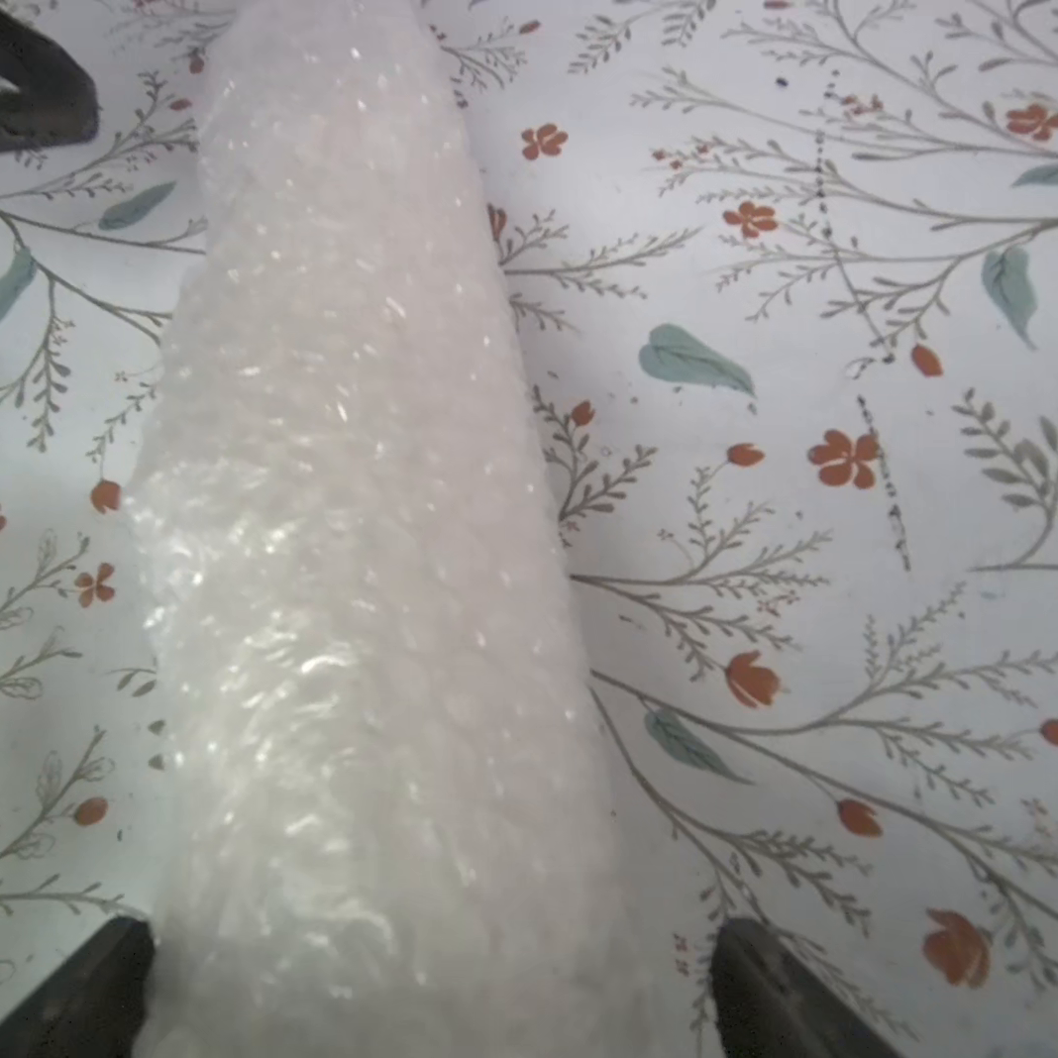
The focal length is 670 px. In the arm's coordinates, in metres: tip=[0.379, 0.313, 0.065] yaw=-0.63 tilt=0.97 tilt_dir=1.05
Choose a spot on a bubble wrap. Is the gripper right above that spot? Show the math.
Bubble wrap: pixel (313, 381)
Where the gripper would land: (472, 965)
Error right in the picture ≈ -0.019 m
Error up in the picture ≈ 0.085 m
Picture right, in the arm's axes = (cos(yaw), sin(yaw)) = (cos(-0.63), sin(-0.63)) = (0.808, -0.589)
Picture up, in the arm's axes = (-sin(yaw), cos(yaw)) = (0.589, 0.808)
Move = error right × picture right + error up × picture up = -0.019 × (0.808, -0.589) + 0.085 × (0.589, 0.808) = (0.035, 0.080) m
New position = tip + move = (0.379, 0.313) + (0.035, 0.080) = (0.414, 0.393) m
Distance to move = √(0.035² + 0.080²) = 0.087 m
Lined up (within 0.02 m)? 0.087 ≥ 0.02, so no
